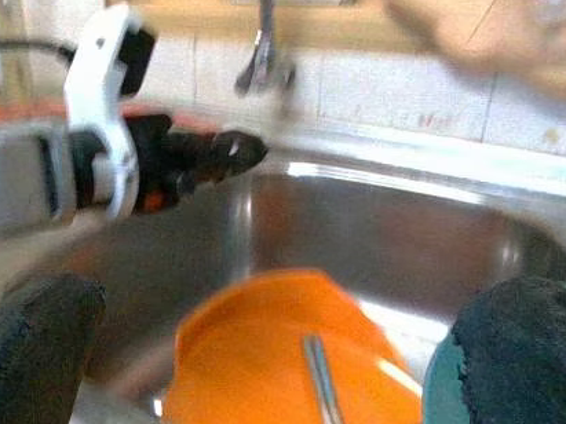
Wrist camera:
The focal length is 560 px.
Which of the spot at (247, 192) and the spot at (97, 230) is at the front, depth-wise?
The spot at (97, 230)

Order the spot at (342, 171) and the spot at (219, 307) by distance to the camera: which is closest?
The spot at (219, 307)

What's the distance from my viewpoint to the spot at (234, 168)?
Around 359 mm

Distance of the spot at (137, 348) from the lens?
Around 503 mm

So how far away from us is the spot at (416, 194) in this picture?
Around 536 mm

